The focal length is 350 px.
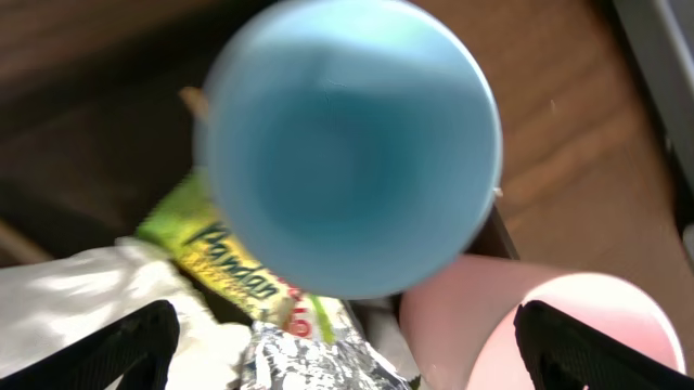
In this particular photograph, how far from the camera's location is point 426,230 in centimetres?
9.8

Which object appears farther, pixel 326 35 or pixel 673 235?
pixel 673 235

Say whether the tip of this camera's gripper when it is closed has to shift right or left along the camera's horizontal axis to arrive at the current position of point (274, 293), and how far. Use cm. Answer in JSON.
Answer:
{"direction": "left", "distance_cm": 3.2}

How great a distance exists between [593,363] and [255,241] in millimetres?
75

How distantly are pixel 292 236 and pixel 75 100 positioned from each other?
5.06 inches

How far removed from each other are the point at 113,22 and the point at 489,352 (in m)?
0.19

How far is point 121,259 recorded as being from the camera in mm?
132

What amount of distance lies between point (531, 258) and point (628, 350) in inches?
5.57

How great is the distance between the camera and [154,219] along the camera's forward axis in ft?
0.47

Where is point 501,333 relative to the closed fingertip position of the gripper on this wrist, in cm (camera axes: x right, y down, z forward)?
(4.3, 0.4, 0.1)

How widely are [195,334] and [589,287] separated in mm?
137

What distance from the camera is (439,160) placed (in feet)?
0.33

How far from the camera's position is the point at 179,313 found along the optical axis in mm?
134

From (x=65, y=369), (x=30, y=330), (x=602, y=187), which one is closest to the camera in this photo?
(x=65, y=369)

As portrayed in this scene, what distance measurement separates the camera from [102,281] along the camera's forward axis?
0.421 feet

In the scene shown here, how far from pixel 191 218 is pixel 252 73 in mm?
83

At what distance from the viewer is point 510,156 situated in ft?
0.63

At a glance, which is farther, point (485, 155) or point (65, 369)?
point (485, 155)

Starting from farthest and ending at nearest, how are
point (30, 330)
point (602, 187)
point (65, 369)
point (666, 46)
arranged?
point (602, 187), point (666, 46), point (30, 330), point (65, 369)

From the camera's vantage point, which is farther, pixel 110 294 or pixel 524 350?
pixel 110 294

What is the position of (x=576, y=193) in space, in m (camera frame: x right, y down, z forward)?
(0.130, -0.001, 0.200)

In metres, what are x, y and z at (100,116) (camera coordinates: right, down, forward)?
(-0.108, -0.034, 0.151)

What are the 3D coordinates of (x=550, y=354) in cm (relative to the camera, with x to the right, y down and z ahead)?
(4.7, 3.7, 8.2)

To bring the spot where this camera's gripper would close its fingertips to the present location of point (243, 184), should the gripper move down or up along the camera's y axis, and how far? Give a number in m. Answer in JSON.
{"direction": "up", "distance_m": 0.036}

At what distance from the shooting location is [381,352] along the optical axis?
179 millimetres

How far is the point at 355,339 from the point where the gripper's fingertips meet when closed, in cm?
6.7

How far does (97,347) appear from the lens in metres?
0.07
